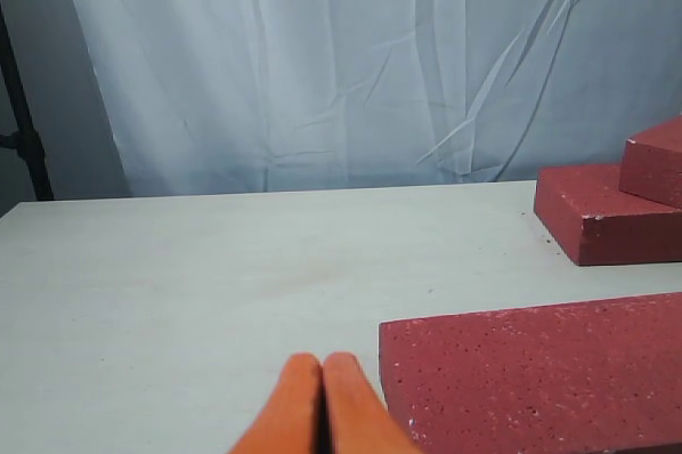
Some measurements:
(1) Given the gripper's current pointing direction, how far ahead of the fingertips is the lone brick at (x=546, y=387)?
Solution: In the gripper's forward direction, the gap from the tips to the lone brick at (x=546, y=387) measures 16.0 cm.
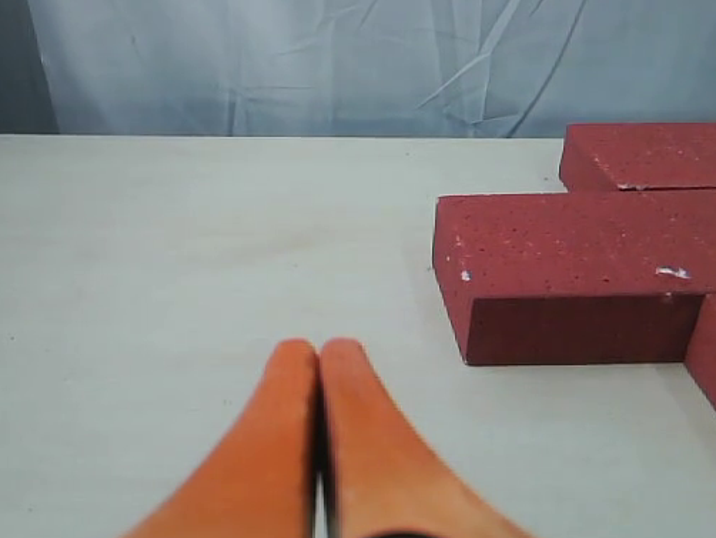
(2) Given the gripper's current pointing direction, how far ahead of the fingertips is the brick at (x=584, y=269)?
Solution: In the gripper's forward direction, the gap from the tips to the brick at (x=584, y=269) measures 26.6 cm.
